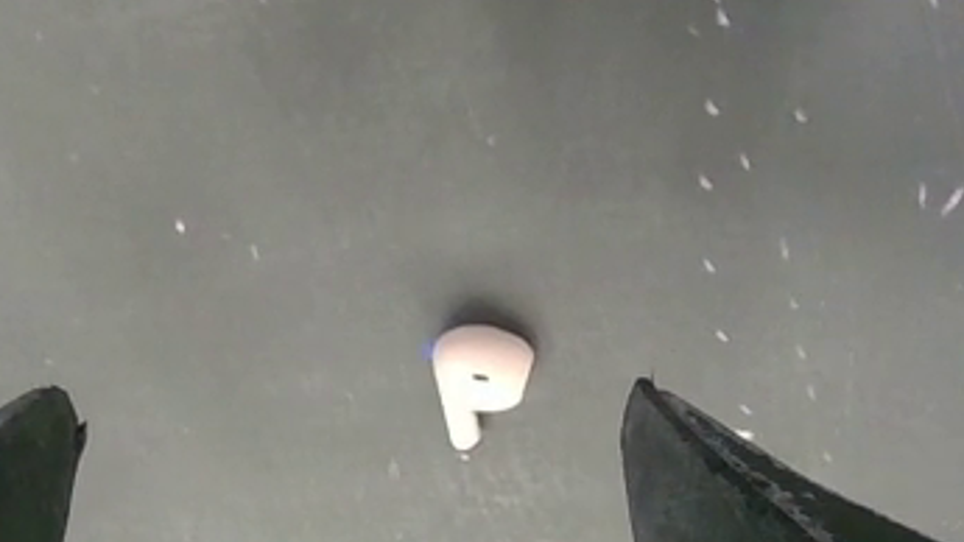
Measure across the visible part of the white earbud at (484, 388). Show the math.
Physical size ≈ 1.5 cm
Edge pixels: (440, 388), (523, 388)
Size in pixels = 523 - 440 = 83 px
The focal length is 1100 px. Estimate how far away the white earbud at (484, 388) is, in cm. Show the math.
Distance from the camera = focal length * physical size / size in pixels = 1100 * 1.5 / 83 = 19.9 cm
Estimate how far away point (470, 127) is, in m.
0.180
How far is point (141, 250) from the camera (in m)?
0.220
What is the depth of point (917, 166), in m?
0.159
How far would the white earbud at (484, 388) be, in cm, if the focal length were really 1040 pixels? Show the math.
Distance from the camera = focal length * physical size / size in pixels = 1040 * 1.5 / 83 = 18.8 cm
